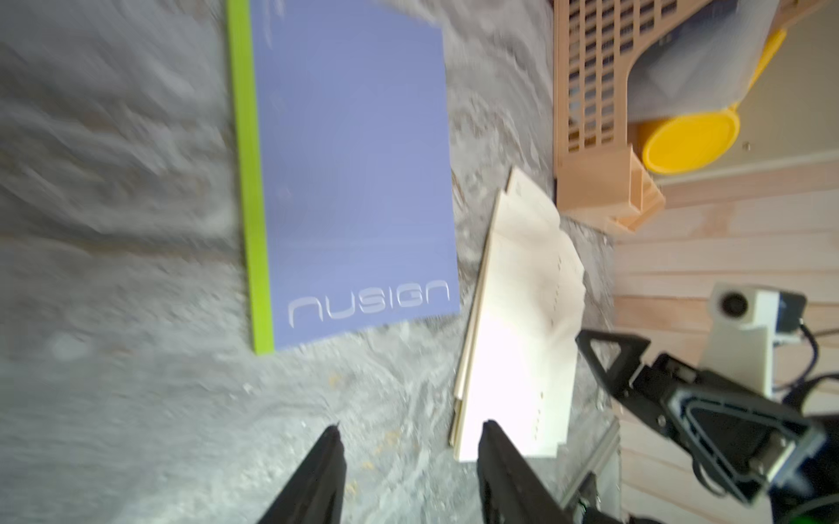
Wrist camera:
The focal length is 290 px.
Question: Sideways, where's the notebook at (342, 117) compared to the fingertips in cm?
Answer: Left 4.6 cm.

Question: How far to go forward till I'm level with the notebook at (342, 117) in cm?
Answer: 15.3 cm.

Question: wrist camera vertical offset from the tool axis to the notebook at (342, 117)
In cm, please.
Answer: Up 8.4 cm.

